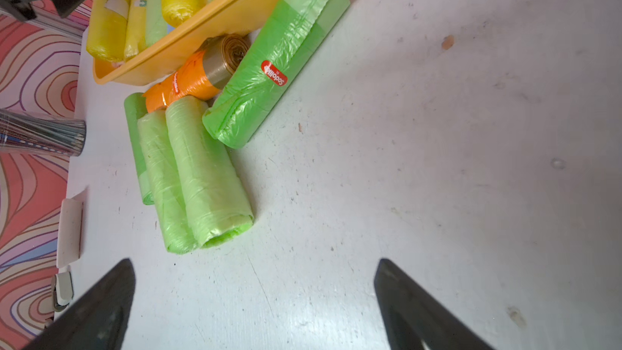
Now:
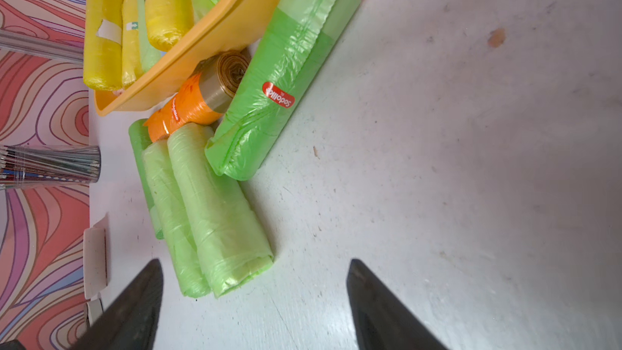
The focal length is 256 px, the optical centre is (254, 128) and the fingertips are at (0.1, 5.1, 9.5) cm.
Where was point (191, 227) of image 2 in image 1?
[181, 187]
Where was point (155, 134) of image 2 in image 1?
[152, 105]
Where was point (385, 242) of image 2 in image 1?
[350, 202]
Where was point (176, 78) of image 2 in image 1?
[179, 54]
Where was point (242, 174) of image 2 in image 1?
[234, 141]
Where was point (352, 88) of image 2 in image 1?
[336, 75]
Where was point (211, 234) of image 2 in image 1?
[201, 190]
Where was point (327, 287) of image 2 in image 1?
[298, 242]
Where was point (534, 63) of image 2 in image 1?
[471, 63]
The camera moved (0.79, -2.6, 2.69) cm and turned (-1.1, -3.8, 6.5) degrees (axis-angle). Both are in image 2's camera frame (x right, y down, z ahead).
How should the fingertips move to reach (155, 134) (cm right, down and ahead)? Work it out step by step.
In image 1: (152, 105)
Lens distortion: small, but non-square pixels can throw off triangulation
Estimated depth ≈ 29.9 cm
Right of the camera = (x - centre x) × depth / focal length = (155 - 254) × 29.9 / 256 = -11.6 cm
Down from the camera = (y - centre y) × depth / focal length = (134 - 128) × 29.9 / 256 = 0.7 cm
Offset = (right, down, depth) - fingertips = (-11.6, 0.7, 29.9) - (0.1, 5.1, 9.5) = (-11.7, -4.4, 20.4) cm
Is that point where the fingertips would close? no
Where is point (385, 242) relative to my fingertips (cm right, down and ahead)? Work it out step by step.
In image 1: (350, 202)
Lens distortion: small
With the camera's turn undone = (350, 202) rotated by (1.1, 3.8, -6.5) degrees = (377, 186)
Disparity in y = 186 - 242 = -56 px
Pixels from centre = 186 - 128 = 58 px
Depth = (focal length × move down - pixels from centre × move ahead) / disparity = (256 × (-2.6) - 58 × 2.69) / (-56) = (-665.6 - 156.02) / (-56) = -821.62 / (-56) = 14.7 cm
Right of the camera ≈ 7.6 cm
Down from the camera ≈ 6.1 cm
Offset = (right, down, depth) - fingertips = (7.6, 6.1, 14.7) - (0.1, 5.1, 9.5) = (7.5, 1.0, 5.2) cm
Is that point where the fingertips would close? no
